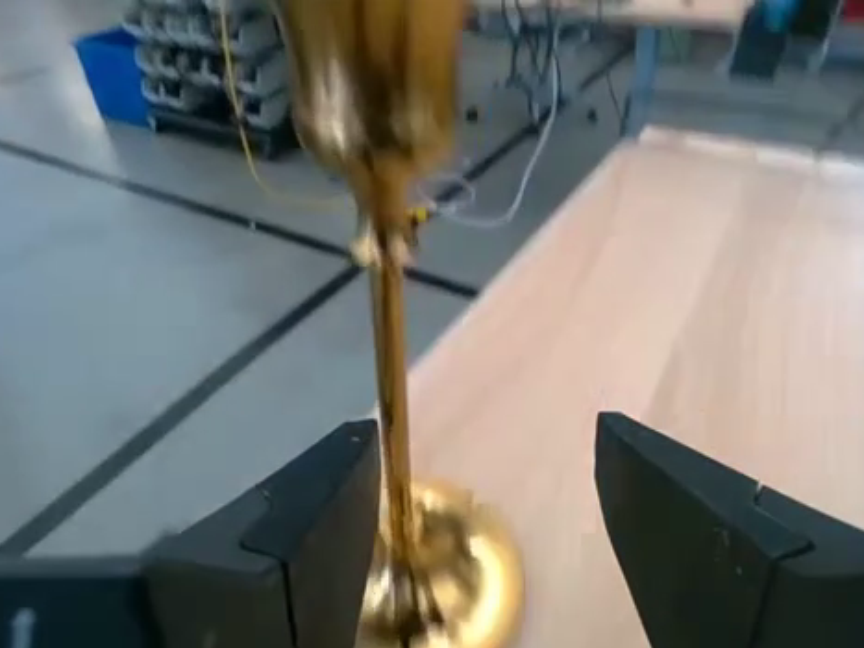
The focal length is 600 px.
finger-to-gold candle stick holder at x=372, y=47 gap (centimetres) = 6.8
